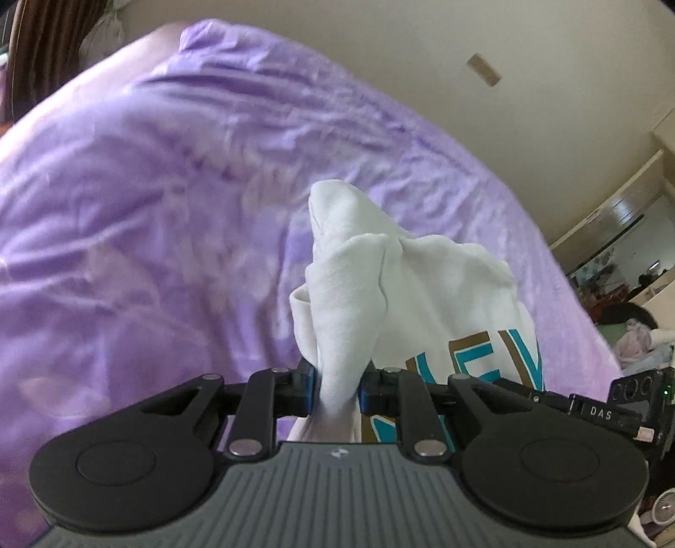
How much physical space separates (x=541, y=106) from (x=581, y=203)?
1.134 meters

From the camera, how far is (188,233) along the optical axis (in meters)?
0.270

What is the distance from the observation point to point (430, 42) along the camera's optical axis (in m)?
1.316

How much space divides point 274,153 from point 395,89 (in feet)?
5.116

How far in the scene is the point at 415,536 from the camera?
3.8 centimetres

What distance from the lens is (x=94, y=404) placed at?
143 mm

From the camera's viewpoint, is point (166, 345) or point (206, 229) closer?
point (166, 345)

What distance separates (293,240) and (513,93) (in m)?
2.011

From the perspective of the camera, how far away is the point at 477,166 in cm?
108.4

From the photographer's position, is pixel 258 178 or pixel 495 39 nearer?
pixel 258 178

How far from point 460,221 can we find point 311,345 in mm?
693

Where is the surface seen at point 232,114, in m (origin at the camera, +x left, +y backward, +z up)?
(0.148, -0.378, 0.236)

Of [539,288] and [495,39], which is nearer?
[539,288]

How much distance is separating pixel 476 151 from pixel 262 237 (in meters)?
2.053

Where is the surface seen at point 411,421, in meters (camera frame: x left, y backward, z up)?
(-0.018, -0.071, -0.034)

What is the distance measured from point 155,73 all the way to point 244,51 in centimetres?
22.3

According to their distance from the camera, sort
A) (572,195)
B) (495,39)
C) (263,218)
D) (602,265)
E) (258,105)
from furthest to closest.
1. (602,265)
2. (572,195)
3. (495,39)
4. (258,105)
5. (263,218)

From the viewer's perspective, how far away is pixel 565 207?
7.285ft

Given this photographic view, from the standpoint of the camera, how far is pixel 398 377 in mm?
104

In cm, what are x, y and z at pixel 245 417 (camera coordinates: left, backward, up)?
(2.3, -7.2, -3.4)

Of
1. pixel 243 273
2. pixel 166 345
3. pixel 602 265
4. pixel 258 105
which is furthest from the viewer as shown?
pixel 602 265

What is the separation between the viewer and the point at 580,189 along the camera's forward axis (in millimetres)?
2043

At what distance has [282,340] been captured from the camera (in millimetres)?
273
